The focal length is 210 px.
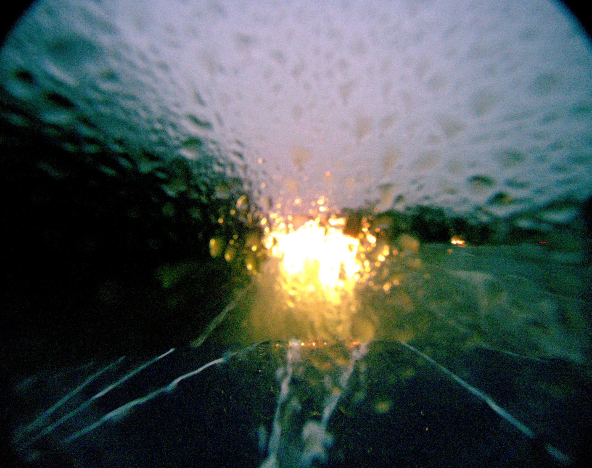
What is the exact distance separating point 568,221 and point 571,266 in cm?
5682

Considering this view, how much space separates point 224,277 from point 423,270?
8539 mm

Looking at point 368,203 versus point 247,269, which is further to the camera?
point 368,203

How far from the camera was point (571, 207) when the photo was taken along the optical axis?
141 ft

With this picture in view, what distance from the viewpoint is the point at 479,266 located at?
649 inches

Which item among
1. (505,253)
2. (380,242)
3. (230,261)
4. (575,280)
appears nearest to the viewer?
(575,280)

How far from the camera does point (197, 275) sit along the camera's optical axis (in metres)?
9.59

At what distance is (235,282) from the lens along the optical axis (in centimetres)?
753

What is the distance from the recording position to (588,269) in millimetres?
7744

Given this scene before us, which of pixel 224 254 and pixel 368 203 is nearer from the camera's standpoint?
pixel 224 254

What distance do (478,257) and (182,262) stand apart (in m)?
21.6

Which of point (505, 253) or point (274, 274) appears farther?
point (505, 253)

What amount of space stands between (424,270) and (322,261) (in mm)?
5402

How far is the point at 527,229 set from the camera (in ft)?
175

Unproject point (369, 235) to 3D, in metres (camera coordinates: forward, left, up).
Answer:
(46.69, -16.28, 0.23)

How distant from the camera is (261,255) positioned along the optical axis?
16.7 meters

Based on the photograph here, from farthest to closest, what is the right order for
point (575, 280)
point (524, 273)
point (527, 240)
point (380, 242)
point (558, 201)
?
1. point (527, 240)
2. point (558, 201)
3. point (380, 242)
4. point (524, 273)
5. point (575, 280)

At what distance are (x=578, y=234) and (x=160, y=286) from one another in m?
72.8

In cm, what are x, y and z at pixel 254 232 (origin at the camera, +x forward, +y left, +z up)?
(3297, 683, 60)

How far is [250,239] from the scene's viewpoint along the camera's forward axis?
31.8 m

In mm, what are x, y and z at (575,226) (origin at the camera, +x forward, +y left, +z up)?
(41652, -55707, 1992)

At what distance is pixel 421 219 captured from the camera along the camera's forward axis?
41.1 meters

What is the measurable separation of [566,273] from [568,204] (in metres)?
58.8
